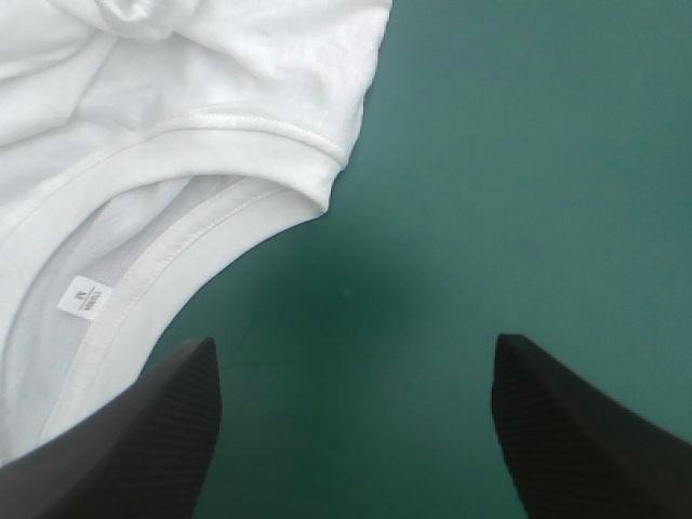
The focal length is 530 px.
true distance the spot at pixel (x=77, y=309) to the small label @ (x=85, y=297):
0.6 cm
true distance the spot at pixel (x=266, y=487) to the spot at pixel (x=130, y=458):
16.8 cm
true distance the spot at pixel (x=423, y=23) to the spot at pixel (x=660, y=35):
10.6 cm
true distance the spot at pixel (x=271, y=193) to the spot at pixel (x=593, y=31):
15.9 cm
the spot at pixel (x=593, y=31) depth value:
23.9 cm
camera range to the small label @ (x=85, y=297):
22.3 cm
